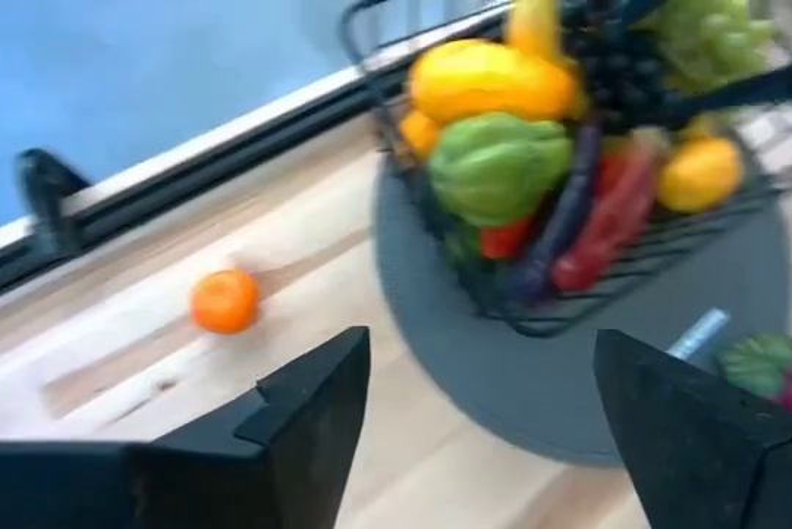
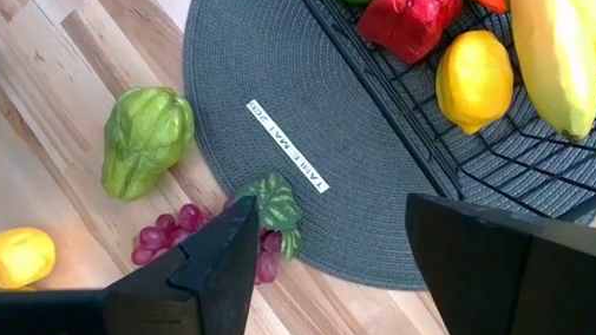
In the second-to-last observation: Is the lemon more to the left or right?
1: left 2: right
2

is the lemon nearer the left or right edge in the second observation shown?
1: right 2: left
1

